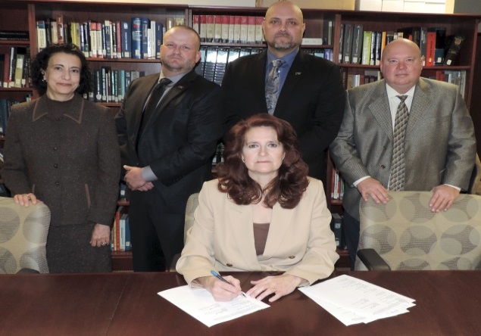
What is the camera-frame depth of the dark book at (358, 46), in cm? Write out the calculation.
Edges: (359, 24), (355, 63)
Actual span parallel to the image plane ≈ 31.2 cm
Span in pixels = √((359 − 355)² + (63 − 24)²) = 39 px
Focal length ≈ 520 px
Distance from the camera = focal length × actual span / span in pixels = 520 × 31.2 / 39 = 416.0 cm
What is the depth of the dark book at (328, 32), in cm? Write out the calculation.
Edges: (329, 20), (327, 45)
Actual span parallel to the image plane ≈ 19.8 cm
Span in pixels = √((329 − 327)² + (45 − 20)²) = 25 px
Distance from the camera = focal length × actual span / span in pixels = 520 × 19.8 / 25 = 411.8 cm
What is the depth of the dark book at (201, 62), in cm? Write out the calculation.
Edges: (202, 46), (199, 74)
Actual span parallel to the image plane ≈ 22.8 cm
Span in pixels = √((202 − 199)² + (74 − 46)²) = 28 px
Distance from the camera = focal length × actual span / span in pixels = 520 × 22.8 / 28 = 423.4 cm
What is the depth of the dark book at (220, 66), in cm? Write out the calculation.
Edges: (224, 47), (218, 84)
Actual span parallel to the image plane ≈ 30.0 cm
Span in pixels = √((224 − 218)² + (84 − 47)²) = 37 px
Distance from the camera = focal length × actual span / span in pixels = 520 × 30.0 / 37 = 421.6 cm
